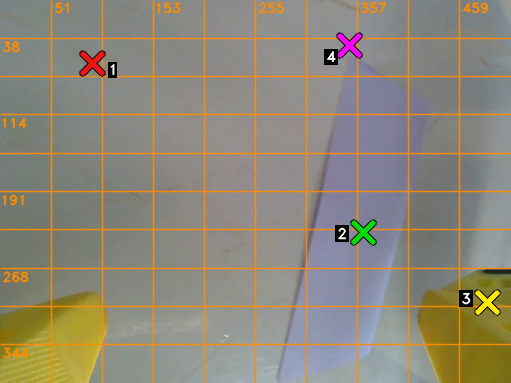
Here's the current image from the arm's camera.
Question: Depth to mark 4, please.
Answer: Looks like 17.3 cm.

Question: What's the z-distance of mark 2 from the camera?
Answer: Close to 21.5 cm.

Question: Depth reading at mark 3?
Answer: Approximately 8.1 cm.

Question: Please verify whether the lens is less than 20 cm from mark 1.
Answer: Yes.

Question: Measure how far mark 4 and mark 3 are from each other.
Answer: The distance is about 14.3 cm.

